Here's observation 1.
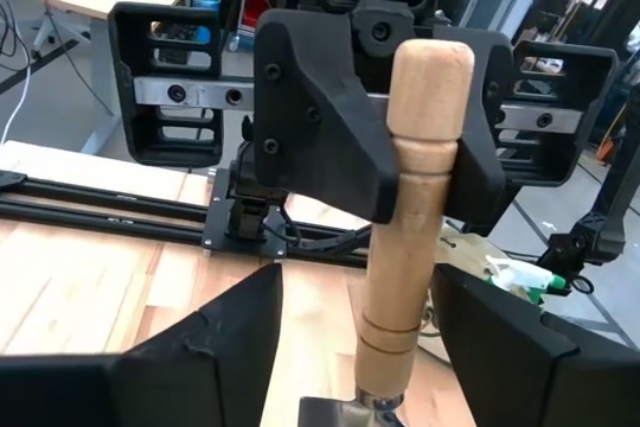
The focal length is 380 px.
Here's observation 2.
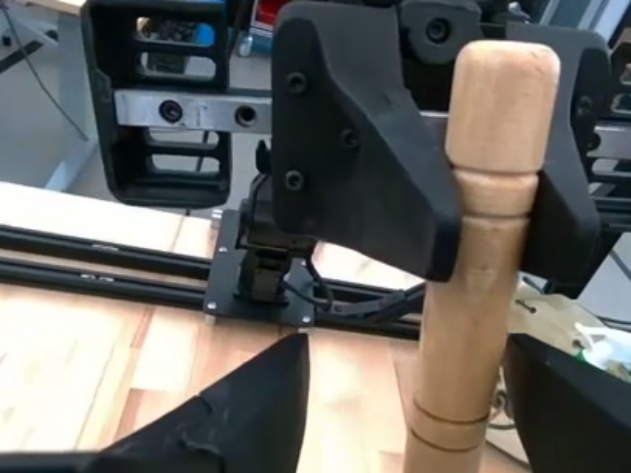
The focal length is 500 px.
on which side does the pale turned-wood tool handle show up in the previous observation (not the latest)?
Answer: Right
